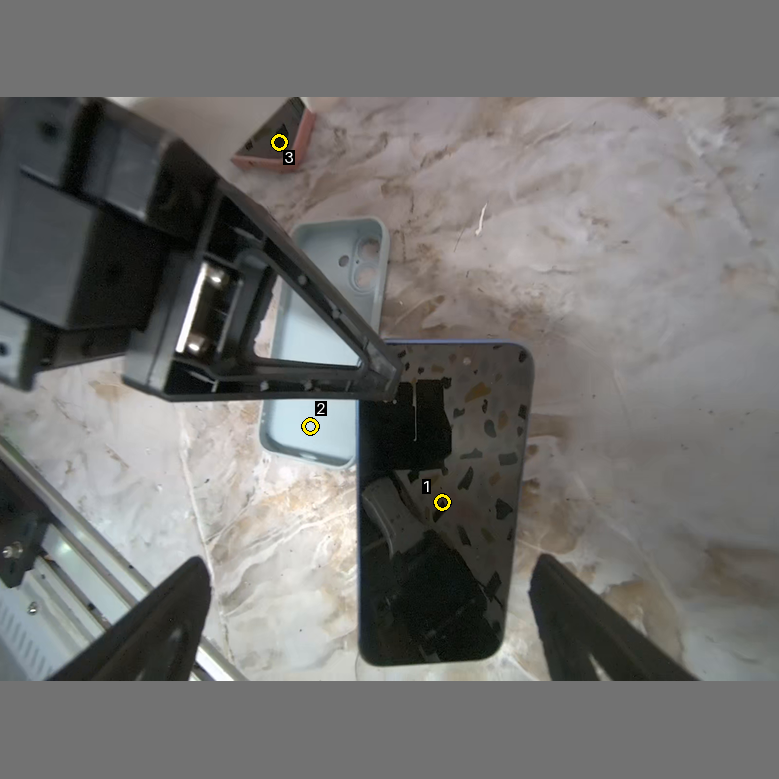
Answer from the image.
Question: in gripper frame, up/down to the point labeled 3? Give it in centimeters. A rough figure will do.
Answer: up: 13

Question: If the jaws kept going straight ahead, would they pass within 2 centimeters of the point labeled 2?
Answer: nope

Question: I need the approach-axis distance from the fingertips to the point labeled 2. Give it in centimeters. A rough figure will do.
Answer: 12

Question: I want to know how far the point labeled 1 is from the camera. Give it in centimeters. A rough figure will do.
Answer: 14

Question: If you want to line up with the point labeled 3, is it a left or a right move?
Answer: left

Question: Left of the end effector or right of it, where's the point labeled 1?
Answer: right

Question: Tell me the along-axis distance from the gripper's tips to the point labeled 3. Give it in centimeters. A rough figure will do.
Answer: 23

